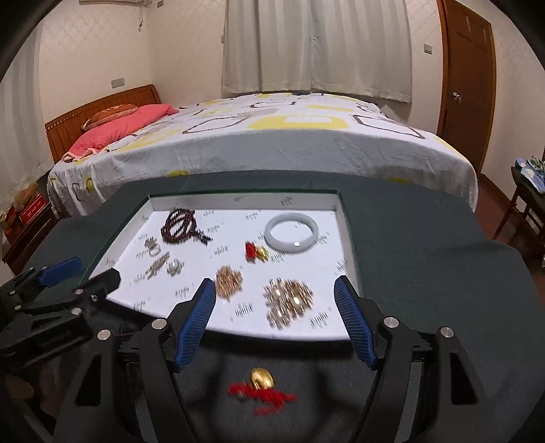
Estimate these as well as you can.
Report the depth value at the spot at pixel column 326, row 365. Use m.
0.145 meters
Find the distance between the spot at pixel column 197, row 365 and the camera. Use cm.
14.8 centimeters
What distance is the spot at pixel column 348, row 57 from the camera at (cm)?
115.7 centimeters
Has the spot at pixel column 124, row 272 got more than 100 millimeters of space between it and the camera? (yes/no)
Yes
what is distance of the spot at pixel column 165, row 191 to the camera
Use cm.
43.4 centimeters
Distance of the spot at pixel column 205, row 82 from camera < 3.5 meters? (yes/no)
Yes
